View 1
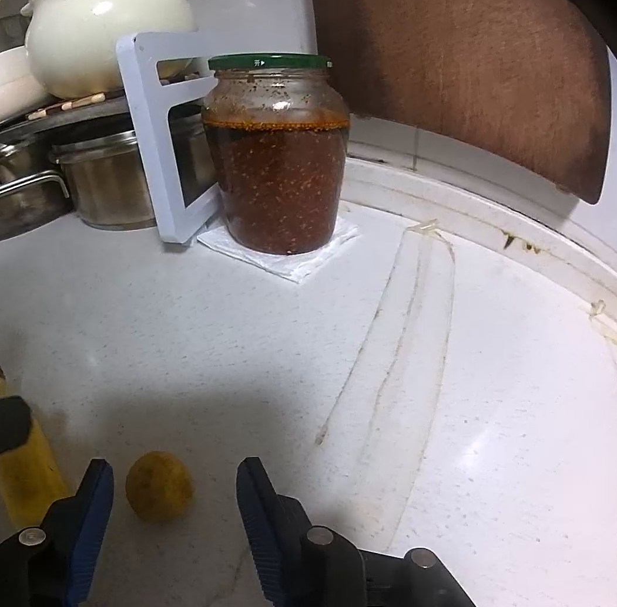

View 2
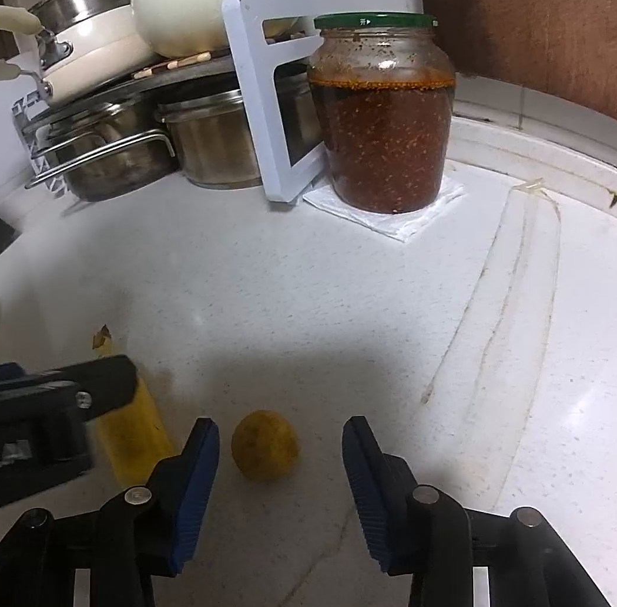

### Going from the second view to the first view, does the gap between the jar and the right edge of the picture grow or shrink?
grow

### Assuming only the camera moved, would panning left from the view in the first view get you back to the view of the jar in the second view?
yes

